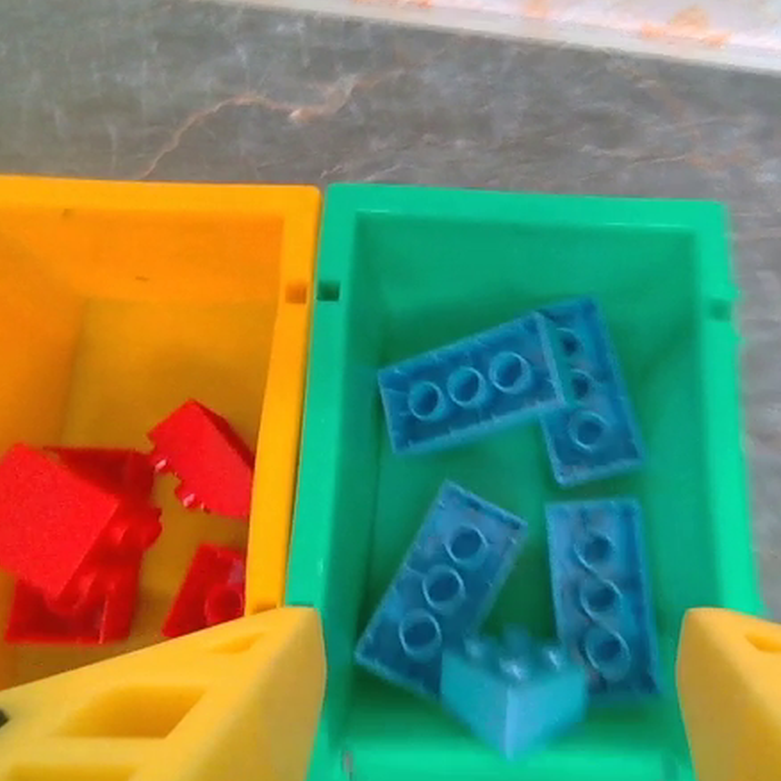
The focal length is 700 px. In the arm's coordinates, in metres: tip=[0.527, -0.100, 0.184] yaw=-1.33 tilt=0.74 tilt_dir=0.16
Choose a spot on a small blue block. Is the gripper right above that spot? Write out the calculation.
Small blue block: pixel (509, 687)
Where the gripper would land: (476, 610)
Offset right in the picture ≈ 0.009 m
Offset up in the picture ≈ -0.020 m
Picture right, in the arm's axes = (cos(yaw), sin(yaw)) = (cos(-1.33), sin(-1.33)) = (0.238, -0.971)
Picture up, in the arm's axes = (-sin(yaw), cos(yaw)) = (0.971, 0.238)
Move = offset right * picture right + offset up * picture up = 0.009 * (0.238, -0.971) + (-0.020) * (0.971, 0.238) = (-0.017, -0.013) m
Goal = tip + move = (0.527, -0.100) + (-0.017, -0.013) = (0.510, -0.113) m
Length of the move = sqrt((-0.017)^2 + (-0.013)^2) = 0.021 m
Lined up (within 0.02 m)? 0.021 >= 0.02, so no
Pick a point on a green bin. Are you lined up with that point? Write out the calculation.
Green bin: pixel (517, 205)
Where the gripper would land: (476, 610)
Offset right in the picture ≈ 0.012 m
Offset up in the picture ≈ 0.115 m
Picture right, in the arm's axes = (cos(yaw), sin(yaw)) = (cos(-1.33), sin(-1.33)) = (0.238, -0.971)
Picture up, in the arm's axes = (-sin(yaw), cos(yaw)) = (0.971, 0.238)
Move = offset right * picture right + offset up * picture up = 0.012 * (0.238, -0.971) + 0.115 * (0.971, 0.238) = (0.115, 0.016) m
Goal = tip + move = (0.527, -0.100) + (0.115, 0.016) = (0.642, -0.084) m
Length of the move = sqrt(0.115^2 + 0.016^2) = 0.116 m
Lined up (within 0.02 m)? 0.116 >= 0.02, so no
